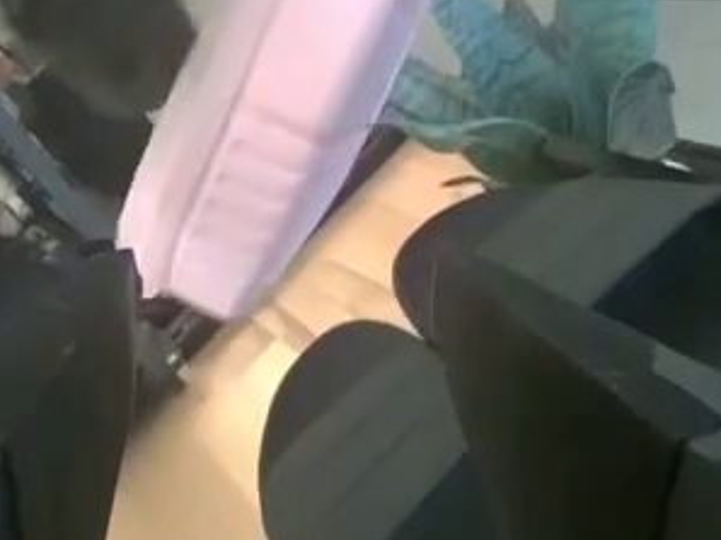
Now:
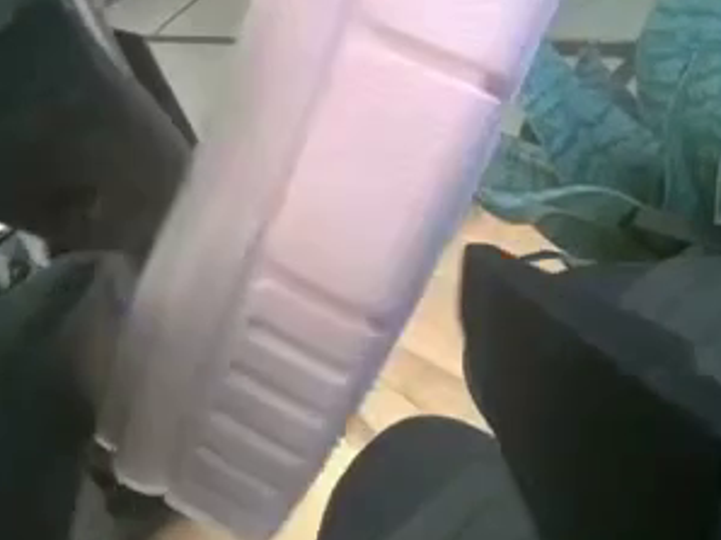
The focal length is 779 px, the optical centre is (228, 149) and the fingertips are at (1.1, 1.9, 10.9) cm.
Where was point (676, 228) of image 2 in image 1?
[579, 155]
